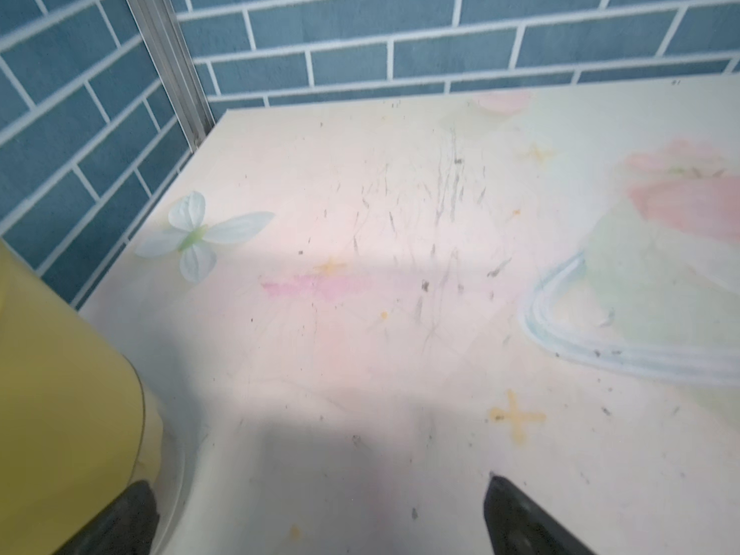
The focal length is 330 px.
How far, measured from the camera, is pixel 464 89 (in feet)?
1.217

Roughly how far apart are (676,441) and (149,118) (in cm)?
49.4

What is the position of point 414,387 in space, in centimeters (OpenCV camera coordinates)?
(2.1, 5.4, 17.8)

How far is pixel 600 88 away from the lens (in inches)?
14.37

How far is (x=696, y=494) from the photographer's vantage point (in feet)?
0.496

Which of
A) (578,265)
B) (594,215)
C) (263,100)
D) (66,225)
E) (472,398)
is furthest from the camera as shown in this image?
(263,100)

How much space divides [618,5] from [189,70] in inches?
15.94

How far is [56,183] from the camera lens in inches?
10.55

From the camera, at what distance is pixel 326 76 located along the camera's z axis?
0.365 m

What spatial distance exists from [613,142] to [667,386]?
0.201m

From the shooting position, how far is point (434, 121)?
348 mm

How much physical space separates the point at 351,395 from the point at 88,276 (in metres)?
0.303

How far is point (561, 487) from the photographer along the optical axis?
15.1 cm

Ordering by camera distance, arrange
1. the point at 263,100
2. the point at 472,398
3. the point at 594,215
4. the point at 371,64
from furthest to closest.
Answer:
the point at 263,100 > the point at 371,64 > the point at 594,215 > the point at 472,398

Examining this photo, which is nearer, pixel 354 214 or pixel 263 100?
pixel 354 214

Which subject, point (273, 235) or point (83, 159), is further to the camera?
point (83, 159)

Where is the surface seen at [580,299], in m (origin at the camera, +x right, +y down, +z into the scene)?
(0.116, 0.012, 0.211)

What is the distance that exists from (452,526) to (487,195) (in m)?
0.208

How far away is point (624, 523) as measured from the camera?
14.4 cm

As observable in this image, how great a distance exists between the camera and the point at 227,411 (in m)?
0.169

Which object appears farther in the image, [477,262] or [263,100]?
[263,100]

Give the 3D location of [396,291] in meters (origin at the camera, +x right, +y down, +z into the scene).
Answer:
(0.015, 0.009, 0.218)

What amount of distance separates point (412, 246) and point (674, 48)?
30.7 centimetres
